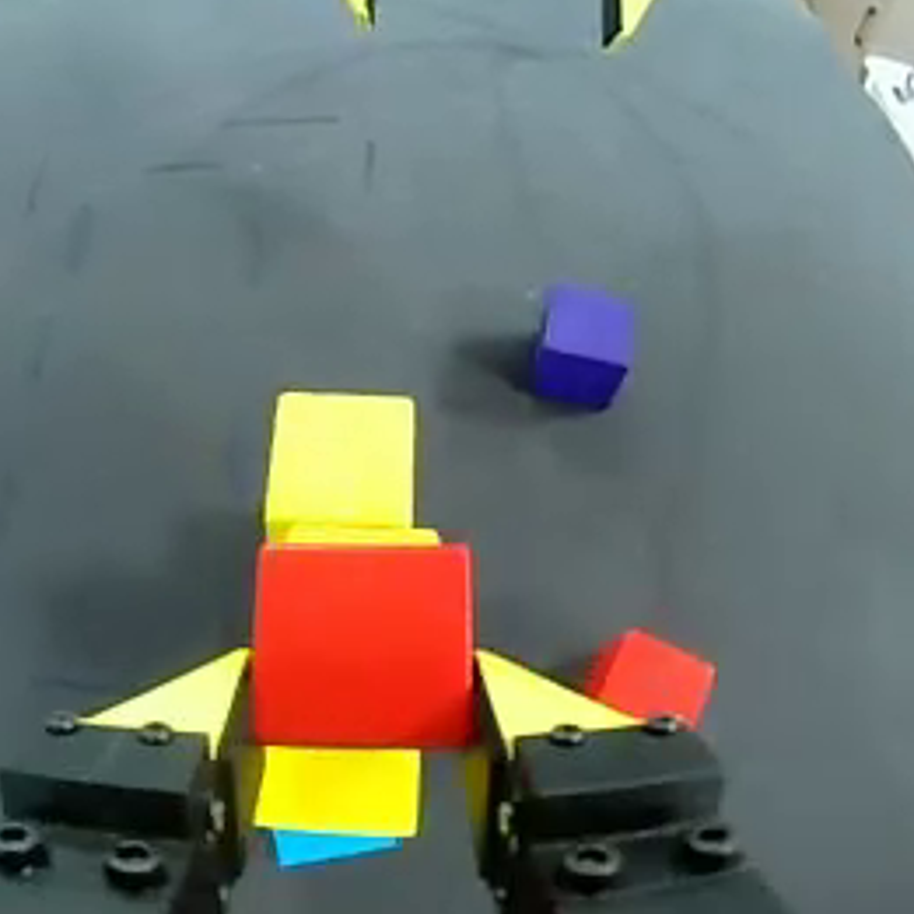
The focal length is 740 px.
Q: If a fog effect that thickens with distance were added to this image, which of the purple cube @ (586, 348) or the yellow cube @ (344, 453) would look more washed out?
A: the purple cube
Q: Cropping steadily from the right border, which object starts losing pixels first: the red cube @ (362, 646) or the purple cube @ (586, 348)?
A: the purple cube
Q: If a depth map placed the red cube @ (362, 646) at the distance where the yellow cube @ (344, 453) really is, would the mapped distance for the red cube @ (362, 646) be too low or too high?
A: too high
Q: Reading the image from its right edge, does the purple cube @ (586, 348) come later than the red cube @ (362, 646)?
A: no
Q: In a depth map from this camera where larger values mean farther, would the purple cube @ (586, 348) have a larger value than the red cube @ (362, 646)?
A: yes
